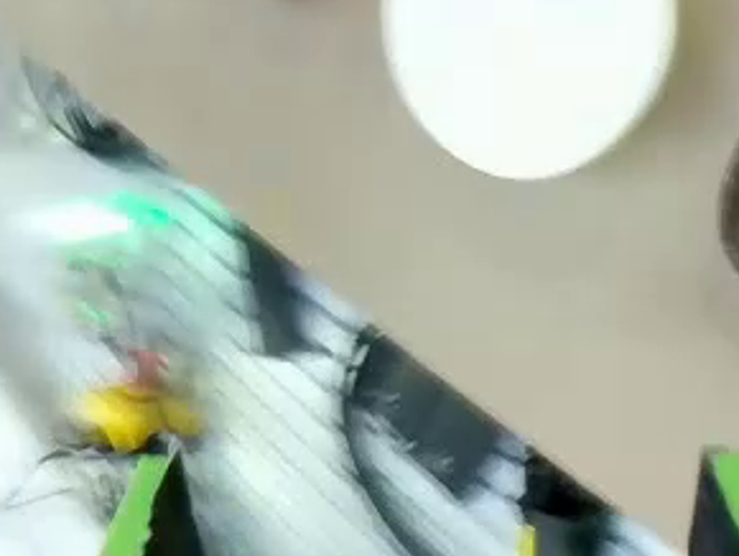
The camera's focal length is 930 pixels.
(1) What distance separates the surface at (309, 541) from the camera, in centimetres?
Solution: 77.9 centimetres
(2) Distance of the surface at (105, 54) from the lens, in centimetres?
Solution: 59.0 centimetres
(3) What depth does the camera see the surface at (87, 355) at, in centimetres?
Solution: 90.9 centimetres
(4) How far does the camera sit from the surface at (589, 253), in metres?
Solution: 0.355 metres
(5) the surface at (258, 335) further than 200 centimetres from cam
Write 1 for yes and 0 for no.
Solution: 0
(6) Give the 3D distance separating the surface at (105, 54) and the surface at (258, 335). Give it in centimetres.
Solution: 26.0 centimetres
